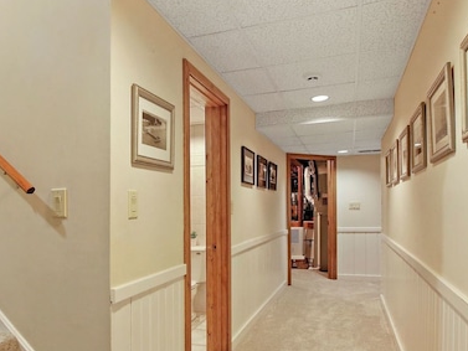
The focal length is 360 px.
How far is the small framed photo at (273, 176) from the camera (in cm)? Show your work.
Edge pixels: (272, 162), (272, 190)
Real size ≈ 37.0 cm
Apparent size = 190 - 162 = 28 px
Depth = focal length × real size / apparent size = 360 × 37.0 / 28 = 475.7 cm
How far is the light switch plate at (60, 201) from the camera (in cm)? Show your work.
Edge pixels: (58, 188), (59, 218)
Real size ≈ 13.8 cm
Apparent size = √((59 - 58)² + (218 - 188)²) = 30 px
Depth = focal length × real size / apparent size = 360 × 13.8 / 30 = 165.6 cm
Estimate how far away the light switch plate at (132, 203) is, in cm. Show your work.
Edge pixels: (132, 190), (132, 219)
Real size ≈ 14.1 cm
Apparent size = 219 - 190 = 29 px
Depth = focal length × real size / apparent size = 360 × 14.1 / 29 = 175.0 cm
